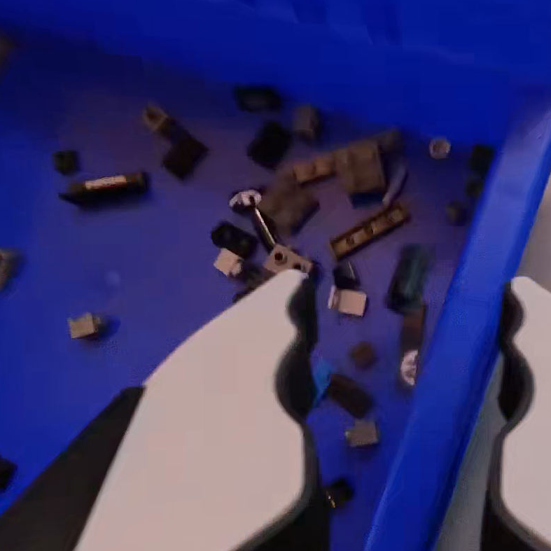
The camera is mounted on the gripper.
Which is closest to the camera between pixel <122, 428> and pixel <318, 353>?
=> Of pixel <122, 428> and pixel <318, 353>, the shallower in depth is pixel <122, 428>.
Is pixel <96, 269> at less than 110 mm from the camera? Answer yes or no.
=> No
whats closer to the camera pixel <250, 286> or pixel <173, 356>
=> Between pixel <173, 356> and pixel <250, 286>, the nearer to the camera turns out to be pixel <173, 356>.
Work out which of pixel <59, 218> and pixel <228, 379> is closer to the camera.
=> Of pixel <59, 218> and pixel <228, 379>, the one in front from the camera's view is pixel <228, 379>.
How far does pixel <59, 218> sit from pixel <173, 356>?
=> The segment joining pixel <173, 356> and pixel <59, 218> has a length of 173 mm.
Please estimate how far pixel <250, 286> lies from pixel <228, 379>.
=> Measured in 3D, the distance from pixel <250, 286> to pixel <228, 379> is 127 mm.
